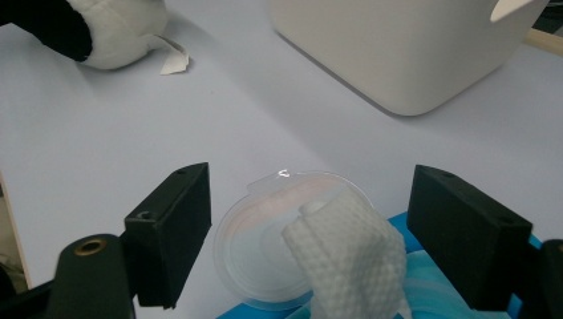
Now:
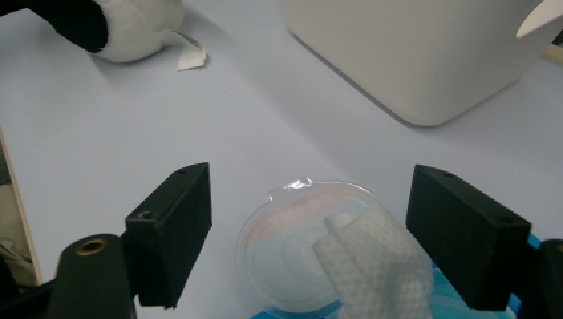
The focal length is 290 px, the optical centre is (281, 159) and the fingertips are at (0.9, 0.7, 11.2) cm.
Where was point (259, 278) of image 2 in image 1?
[237, 269]
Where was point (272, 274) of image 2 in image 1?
[251, 265]
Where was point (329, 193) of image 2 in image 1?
[309, 183]
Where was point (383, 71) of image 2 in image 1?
[365, 64]
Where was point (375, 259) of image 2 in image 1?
[343, 242]
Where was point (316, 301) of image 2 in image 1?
[294, 289]
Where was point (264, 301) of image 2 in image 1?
[242, 292]
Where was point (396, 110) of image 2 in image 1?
[381, 102]
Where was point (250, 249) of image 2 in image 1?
[228, 240]
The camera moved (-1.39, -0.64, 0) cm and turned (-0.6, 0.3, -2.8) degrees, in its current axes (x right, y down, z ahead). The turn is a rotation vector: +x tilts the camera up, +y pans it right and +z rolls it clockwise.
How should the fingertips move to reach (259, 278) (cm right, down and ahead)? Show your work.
Same point in image 1: (237, 269)
Lens distortion: small
Without the rotation = (237, 269) rotated by (0.6, -0.3, 2.8) degrees = (230, 263)
Shift in x = 230 − 259 = -29 px
Pixels from centre = 230 − 281 = -51 px
Depth = (focal length × move right − pixels from centre × move ahead) / shift = (290 × (-1.39) − (-51) × 0) / (-29) = (-403.1 − 0) / (-29) = -403.1 / (-29) = 13.9 cm
Right of the camera = (x − centre x) × depth / focal length = (259 − 281) × 13.9 / 290 = -1.1 cm
Down from the camera = (y − centre y) × depth / focal length = (278 − 159) × 13.9 / 290 = 5.7 cm
From the fingertips = (right, down, depth) − fingertips = (-1.1, 5.7, 13.9) − (0.9, 0.7, 11.2) = (-2.0, 5.0, 2.7) cm
Between the fingers? no
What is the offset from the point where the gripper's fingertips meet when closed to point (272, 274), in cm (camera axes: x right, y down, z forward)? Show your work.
Same point in image 1: (251, 265)
Lens distortion: small
Without the rotation = (251, 265) rotated by (0.6, -0.3, 2.8) degrees = (245, 260)
Shift in x = 245 − 272 = -27 px
Pixels from centre = 245 − 281 = -36 px
Depth = (focal length × move right − pixels from centre × move ahead) / shift = (290 × (-1.39) − (-36) × 0) / (-27) = (-403.1 − 0) / (-27) = -403.1 / (-27) = 14.9 cm
Right of the camera = (x − centre x) × depth / focal length = (272 − 281) × 14.9 / 290 = -0.5 cm
Down from the camera = (y − centre y) × depth / focal length = (274 − 159) × 14.9 / 290 = 5.9 cm
From the fingertips = (right, down, depth) − fingertips = (-0.5, 5.9, 14.9) − (0.9, 0.7, 11.2) = (-1.4, 5.2, 3.7) cm
Between the fingers? no
